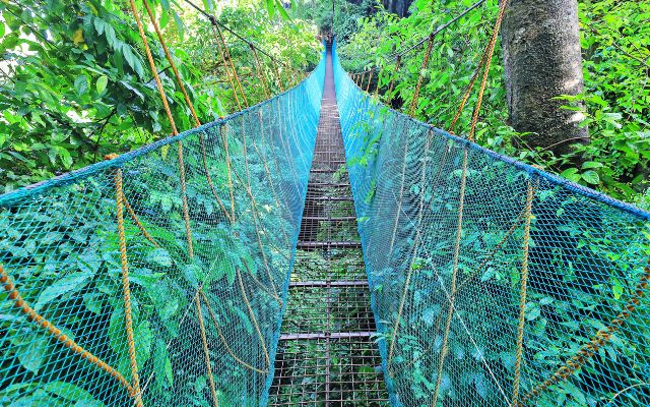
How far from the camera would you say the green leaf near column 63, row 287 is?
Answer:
1.41 m
